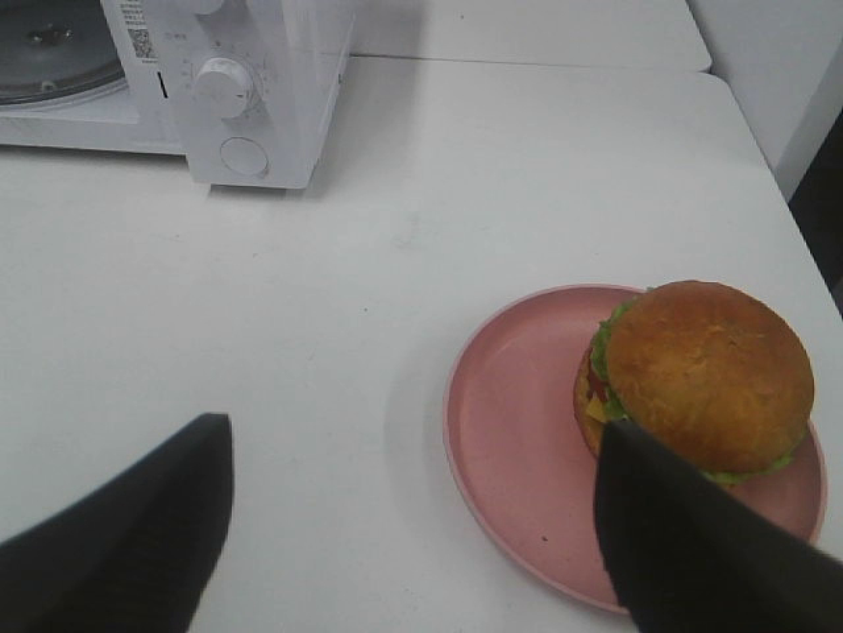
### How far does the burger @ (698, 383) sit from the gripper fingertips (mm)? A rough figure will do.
238 millimetres away.

